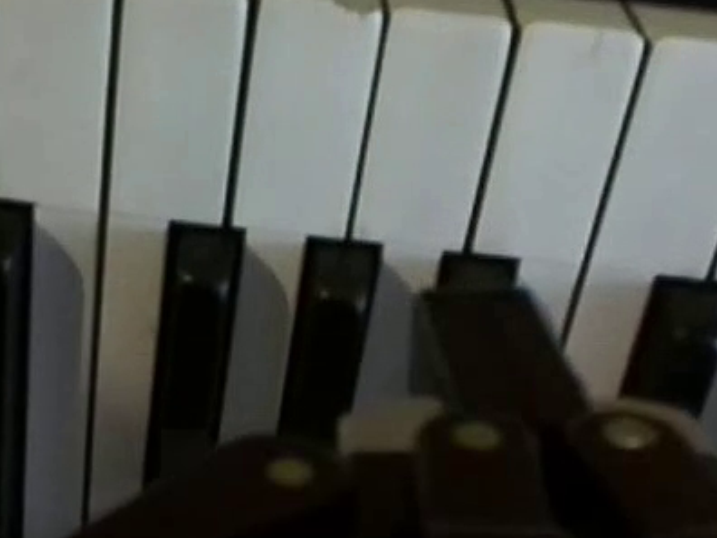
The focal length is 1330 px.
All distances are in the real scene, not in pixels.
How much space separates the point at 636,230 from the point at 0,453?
0.448 feet

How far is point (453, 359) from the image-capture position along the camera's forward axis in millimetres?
149

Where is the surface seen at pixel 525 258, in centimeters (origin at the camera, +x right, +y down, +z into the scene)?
(3.2, -0.2, 26.4)

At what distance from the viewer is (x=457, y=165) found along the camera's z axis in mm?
252

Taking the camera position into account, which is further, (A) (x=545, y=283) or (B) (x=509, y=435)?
(A) (x=545, y=283)

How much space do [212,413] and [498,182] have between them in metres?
0.075

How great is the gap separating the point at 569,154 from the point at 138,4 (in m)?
0.085

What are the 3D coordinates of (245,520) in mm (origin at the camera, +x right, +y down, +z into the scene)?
(-10, 21, 112)

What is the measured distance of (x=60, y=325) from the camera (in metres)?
0.266

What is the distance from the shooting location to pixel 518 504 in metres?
0.117

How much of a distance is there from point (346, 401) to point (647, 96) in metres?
0.084

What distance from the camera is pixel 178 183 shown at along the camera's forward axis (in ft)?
0.824

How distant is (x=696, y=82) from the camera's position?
246 millimetres

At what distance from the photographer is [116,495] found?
29.0cm

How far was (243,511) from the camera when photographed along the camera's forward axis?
4.44 inches

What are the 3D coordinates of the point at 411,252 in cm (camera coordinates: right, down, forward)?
(1.0, -0.3, 26.1)

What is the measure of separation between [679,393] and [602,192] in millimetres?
45

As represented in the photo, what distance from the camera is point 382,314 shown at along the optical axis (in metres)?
0.268
